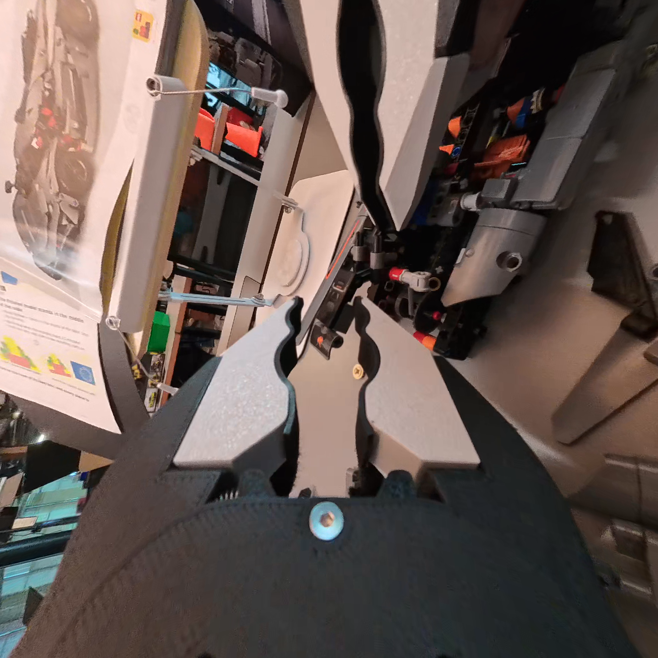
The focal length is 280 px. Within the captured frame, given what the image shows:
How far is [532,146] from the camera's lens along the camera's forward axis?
0.420ft

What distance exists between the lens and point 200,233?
116.4 cm

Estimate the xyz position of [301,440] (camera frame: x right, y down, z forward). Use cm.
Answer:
(-2.9, 11.9, 29.3)

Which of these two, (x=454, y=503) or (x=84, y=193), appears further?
(x=84, y=193)

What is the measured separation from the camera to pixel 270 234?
1.510 ft

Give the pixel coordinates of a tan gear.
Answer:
(358, 371)

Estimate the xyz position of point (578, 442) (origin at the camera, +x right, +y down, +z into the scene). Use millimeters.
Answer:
(109, 50, 120)

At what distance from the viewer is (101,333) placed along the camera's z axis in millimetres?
278

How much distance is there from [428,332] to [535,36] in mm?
131

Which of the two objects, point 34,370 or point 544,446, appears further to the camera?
point 34,370

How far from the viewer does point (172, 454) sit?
0.06m

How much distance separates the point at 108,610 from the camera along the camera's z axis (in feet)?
0.13

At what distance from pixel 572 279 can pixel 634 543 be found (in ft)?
0.34

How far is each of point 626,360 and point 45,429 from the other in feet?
2.08

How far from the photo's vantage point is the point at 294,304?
4.88 inches

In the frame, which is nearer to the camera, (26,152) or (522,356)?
(522,356)

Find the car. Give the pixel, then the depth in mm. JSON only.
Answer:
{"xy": [53, 142], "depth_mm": 225}

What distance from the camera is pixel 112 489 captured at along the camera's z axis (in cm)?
5.8

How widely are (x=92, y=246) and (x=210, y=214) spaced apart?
42.25 inches
